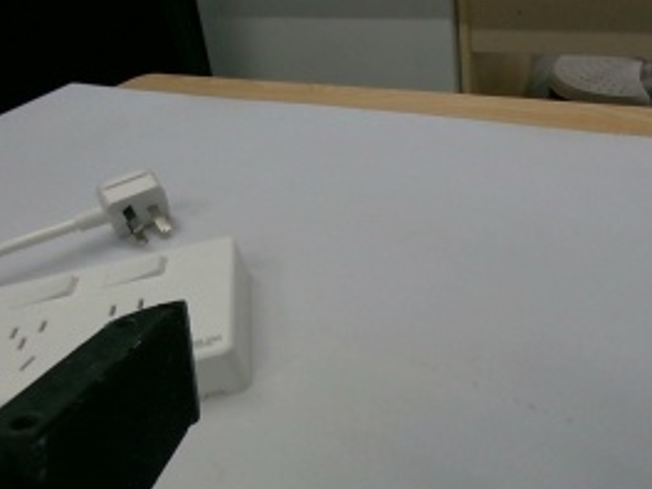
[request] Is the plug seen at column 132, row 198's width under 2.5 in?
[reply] Yes
